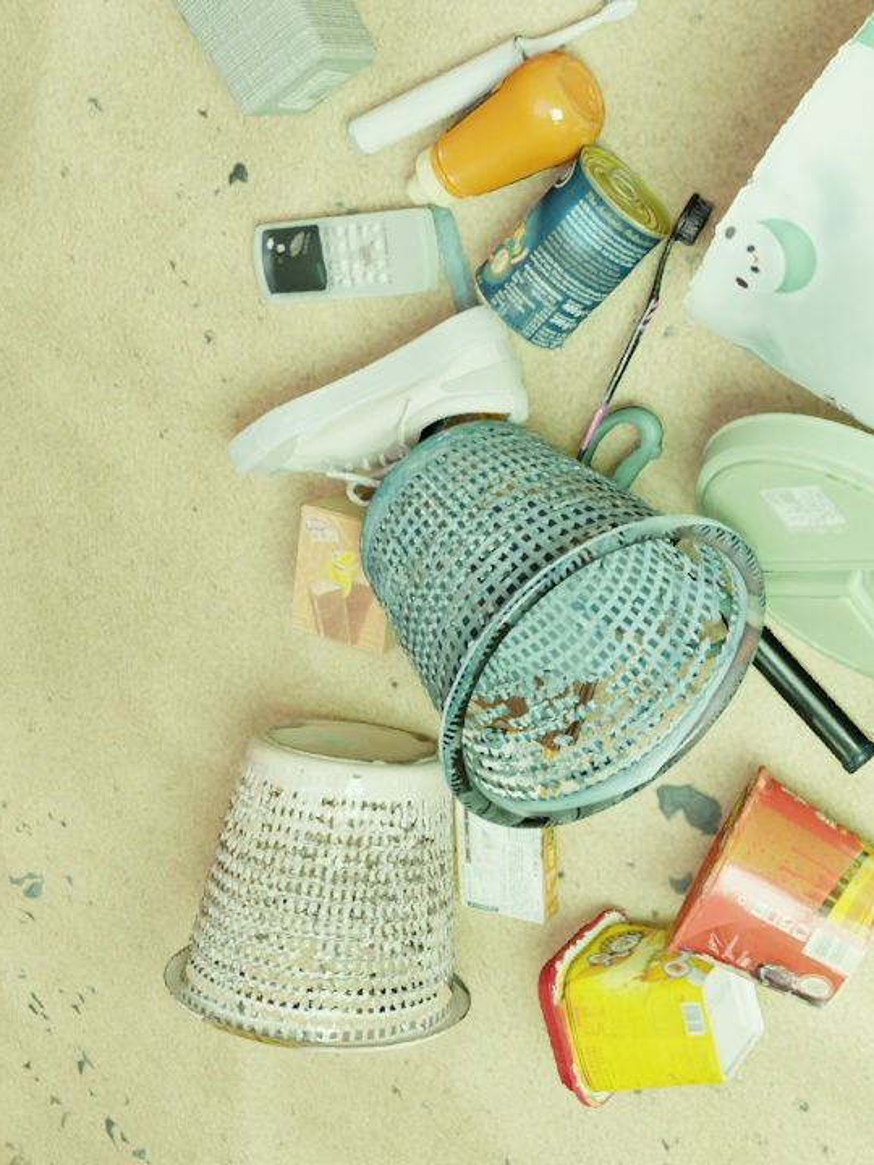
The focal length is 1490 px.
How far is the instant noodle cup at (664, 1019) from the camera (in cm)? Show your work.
Edges: (541, 1006), (759, 1006)
Actual size parallel to the image plane ≈ 15.2 cm
Size in the image = 759 - 541 = 218 px
Depth = focal length · actual size / size in the image = 1490 · 15.2 / 218 = 103.9 cm
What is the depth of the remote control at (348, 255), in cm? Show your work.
Edges: (255, 267), (438, 248)
Actual size parallel to the image plane ≈ 13.0 cm
Size in the image = √((438 - 255)² + (267 - 248)²) = 184 px
Depth = focal length · actual size / size in the image = 1490 · 13.0 / 184 = 105.3 cm
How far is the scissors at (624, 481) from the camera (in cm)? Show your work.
Edges: (580, 445), (709, 561)
Actual size parallel to the image plane ≈ 11.5 cm
Size in the image = √((709 - 580)² + (561 - 445)²) = 173 px
Depth = focal length · actual size / size in the image = 1490 · 11.5 / 173 = 99.0 cm
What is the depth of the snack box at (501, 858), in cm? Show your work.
Edges: (460, 806), (550, 919)
Actual size parallel to the image plane ≈ 10.8 cm
Size in the image = √((550 - 460)² + (919 - 806)²) = 144 px
Depth = focal length · actual size / size in the image = 1490 · 10.8 / 144 = 111.8 cm
